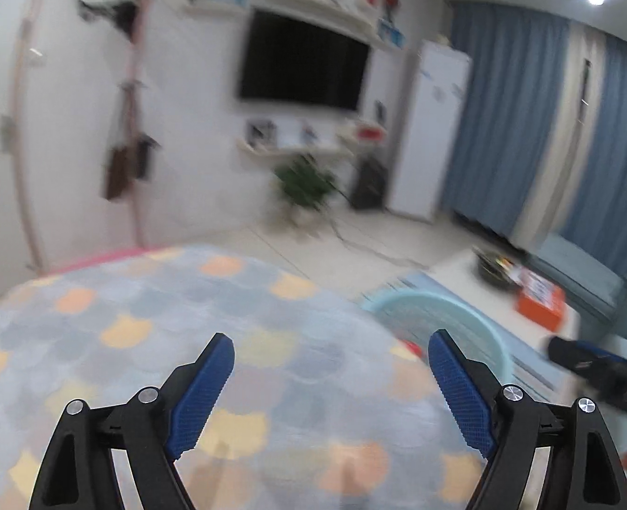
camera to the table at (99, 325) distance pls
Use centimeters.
23.1 cm.
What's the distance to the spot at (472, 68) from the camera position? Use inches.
81.6 in.
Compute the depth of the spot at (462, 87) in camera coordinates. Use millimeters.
1975 mm.
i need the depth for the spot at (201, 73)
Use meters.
1.314 m.
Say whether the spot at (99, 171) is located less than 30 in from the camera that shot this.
No.
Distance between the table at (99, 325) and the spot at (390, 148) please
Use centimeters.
282.7 cm.
